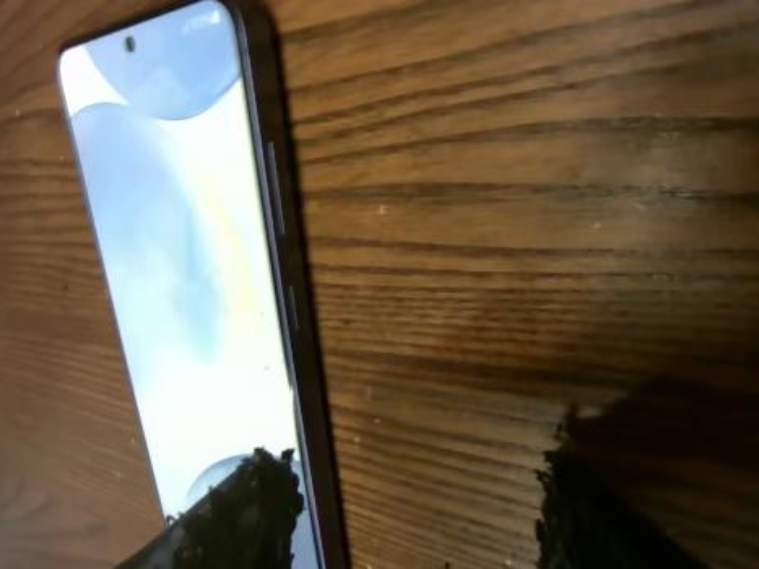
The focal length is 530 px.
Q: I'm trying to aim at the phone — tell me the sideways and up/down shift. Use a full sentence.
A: The end effector points straight at the phone after shifting 5.5 cm left and 6.6 cm up.
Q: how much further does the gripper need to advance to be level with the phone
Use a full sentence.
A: The along-axis distance from the fingertips to the phone works out to 4.8 cm.
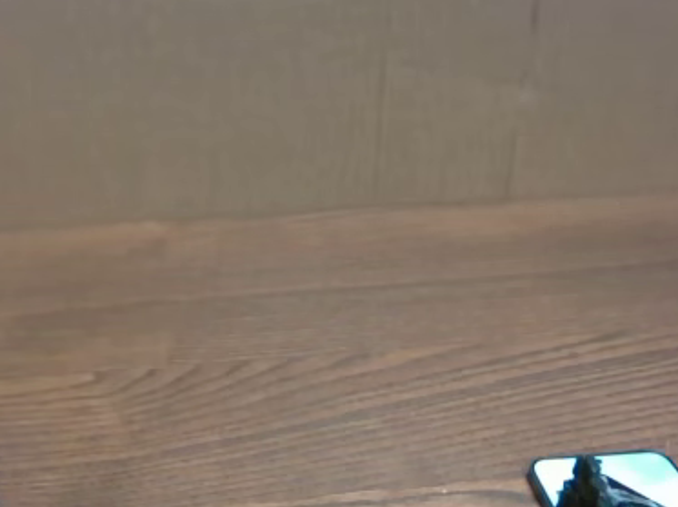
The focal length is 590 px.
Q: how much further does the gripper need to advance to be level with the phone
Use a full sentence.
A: The along-axis distance from the fingertips to the phone works out to 15.8 cm.
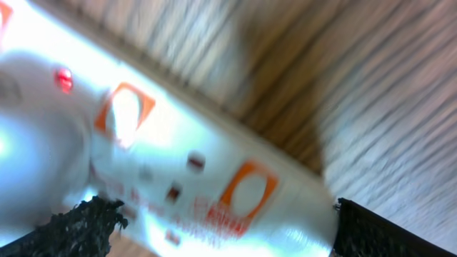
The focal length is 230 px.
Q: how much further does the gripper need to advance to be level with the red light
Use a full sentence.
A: The along-axis distance from the fingertips to the red light works out to 0.7 cm.
